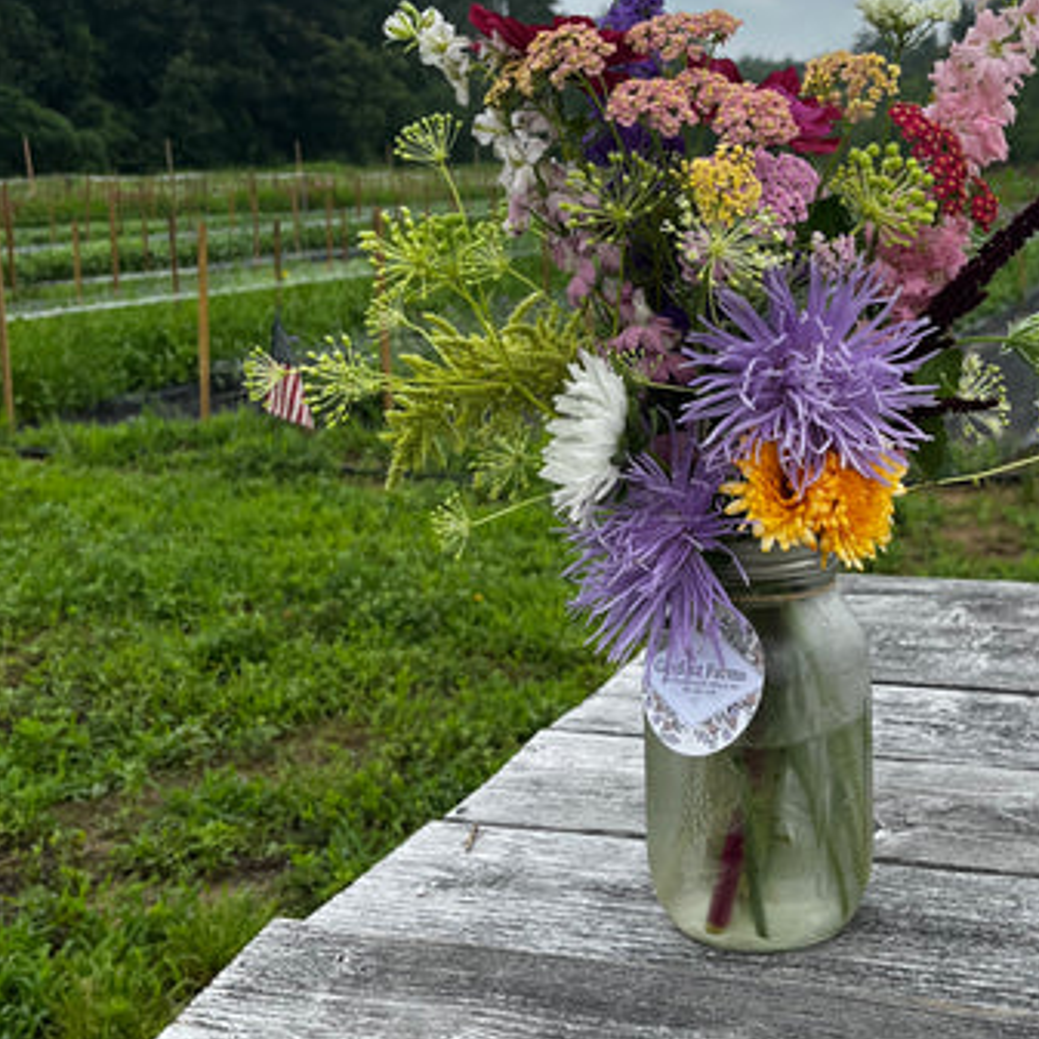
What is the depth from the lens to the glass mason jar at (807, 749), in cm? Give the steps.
Edges: (748, 546), (748, 954)
Physical size across the line of sight ≈ 30.5 cm
Apparent size = 954 - 546 = 408 px
Focal length ≈ 1460 px
Distance from the camera = focal length × physical size / apparent size = 1460 × 30.5 / 408 = 109.1 cm
